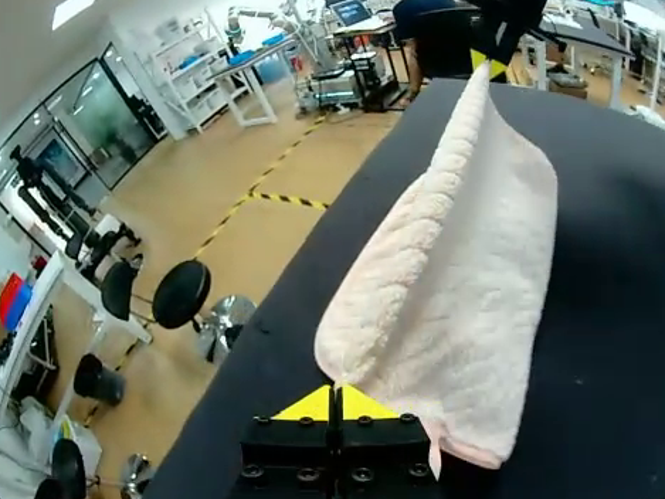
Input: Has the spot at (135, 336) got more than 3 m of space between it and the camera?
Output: No.
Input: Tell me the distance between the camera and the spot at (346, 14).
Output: 1.69 m.
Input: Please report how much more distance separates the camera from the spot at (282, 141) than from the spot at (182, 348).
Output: 1.10 m.
